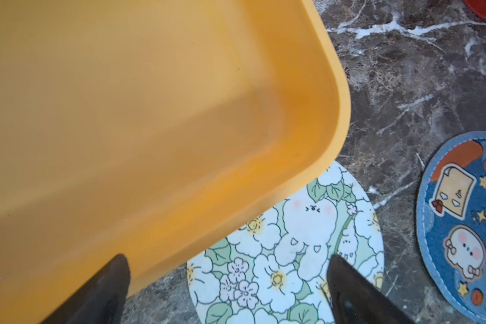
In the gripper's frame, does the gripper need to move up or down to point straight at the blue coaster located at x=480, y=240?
down
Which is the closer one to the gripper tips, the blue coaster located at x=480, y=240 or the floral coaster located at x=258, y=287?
floral coaster
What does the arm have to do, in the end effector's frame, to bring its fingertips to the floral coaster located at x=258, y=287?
right 1.0 inches, down 3.9 inches, forward 2.0 inches
